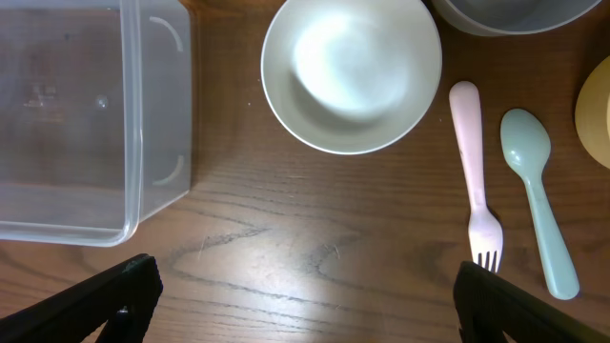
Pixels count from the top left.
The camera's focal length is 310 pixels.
Is it the white bowl @ column 350, row 63 or the container @ column 96, row 52 that is closer to the gripper's fingertips?
[A] the container
[B] the white bowl
[B]

To bring the container @ column 96, row 52 to the pink fork @ column 486, row 242, should the robot move it toward the left or the right side of the image?
[A] left
[B] right
[B]

Looking at the image, is the pale green spoon @ column 526, row 141 to the left or to the right of the gripper's fingertips?
[A] left
[B] right
[B]

If the pink fork @ column 486, row 242 were slid to the white bowl @ column 350, row 63, which way would it move in the image, down or up?
[A] down
[B] up
[B]

Along the gripper's pointing axis, does a displacement of 180 millimetres bring the fingertips beyond the plane level with the pink fork @ column 486, row 242?
[A] No
[B] Yes
[B]

To head to the white bowl @ column 350, row 63, should the pale green spoon @ column 526, row 141 move down or up in the image?
[A] up
[B] down
[A]

